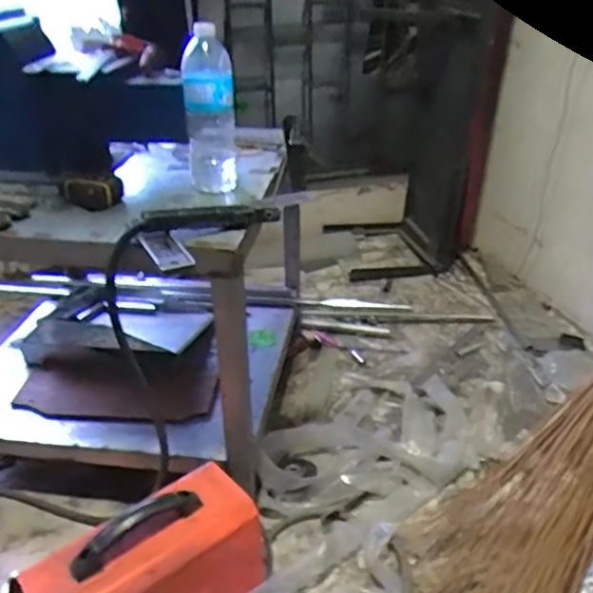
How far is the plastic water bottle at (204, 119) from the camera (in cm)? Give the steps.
Edges: (201, 21), (218, 193)
Real size ≈ 27.3 cm
Size in pixels = √((218 − 201)² + (193 − 21)²) = 173 px
Focal length ≈ 610 px
Distance = focal length × real size ÷ size in pixels = 610 × 27.3 ÷ 173 = 96.3 cm
